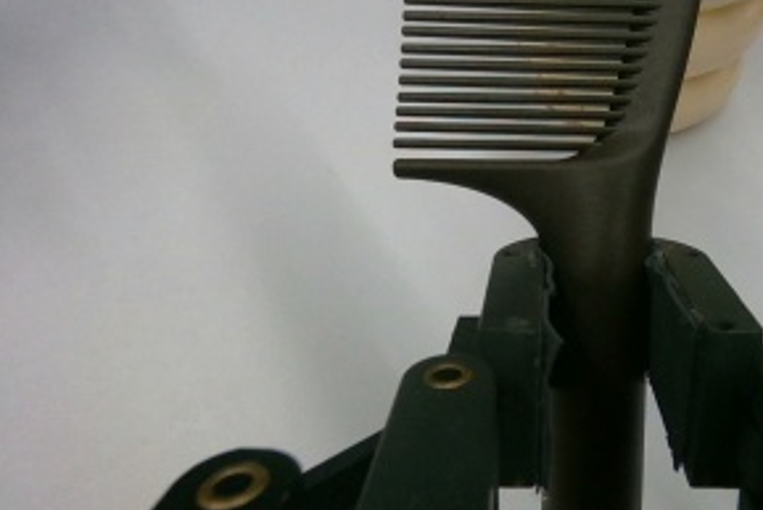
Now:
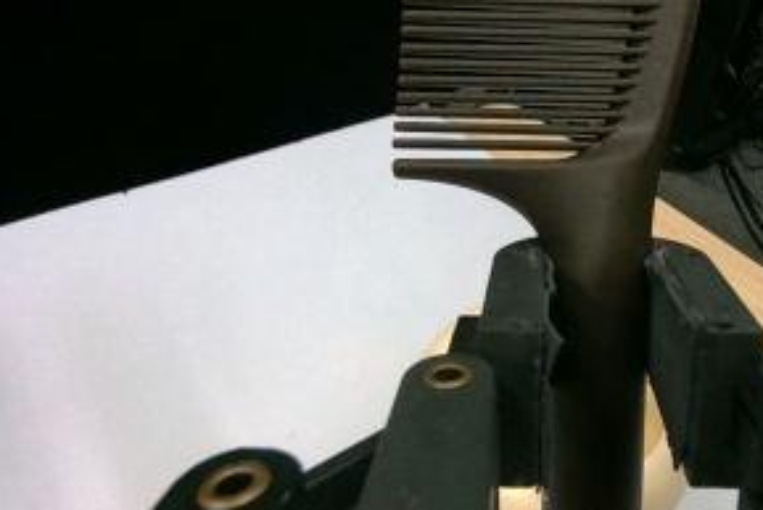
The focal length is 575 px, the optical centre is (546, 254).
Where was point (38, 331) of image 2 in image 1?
out of view
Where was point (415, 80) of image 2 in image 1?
moved
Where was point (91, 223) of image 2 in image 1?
out of view
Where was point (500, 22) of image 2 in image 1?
moved
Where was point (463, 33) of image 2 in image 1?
moved
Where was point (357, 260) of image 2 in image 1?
out of view
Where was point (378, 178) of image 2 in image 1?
out of view
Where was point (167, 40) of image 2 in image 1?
out of view
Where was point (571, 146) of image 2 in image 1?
moved
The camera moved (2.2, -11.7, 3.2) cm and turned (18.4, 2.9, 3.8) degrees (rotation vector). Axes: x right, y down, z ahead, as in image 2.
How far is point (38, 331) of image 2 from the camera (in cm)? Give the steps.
Match in image 1: out of view, so can't triangulate
Depth ~ 31.1 cm
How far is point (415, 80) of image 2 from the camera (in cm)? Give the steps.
Match in image 1: it moved, so can't triangulate
Depth ~ 9.7 cm
